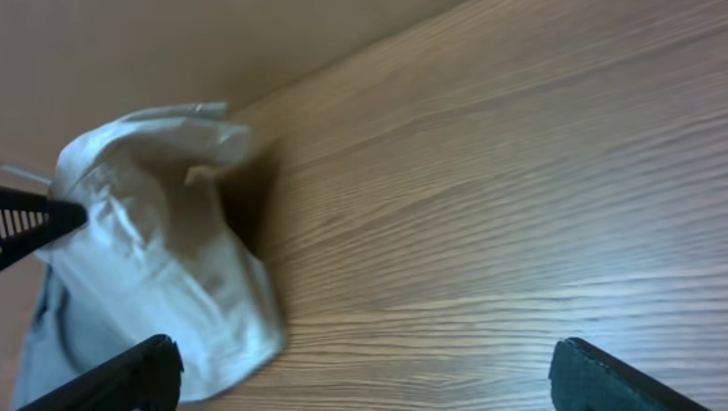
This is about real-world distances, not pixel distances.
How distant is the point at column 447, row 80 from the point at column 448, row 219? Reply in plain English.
Around 18.1 cm.
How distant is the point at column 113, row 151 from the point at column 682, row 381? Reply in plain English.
Around 50.3 cm.
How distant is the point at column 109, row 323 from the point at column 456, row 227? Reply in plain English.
Around 38.8 cm.
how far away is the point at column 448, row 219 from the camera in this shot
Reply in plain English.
About 44.8 cm from the camera.
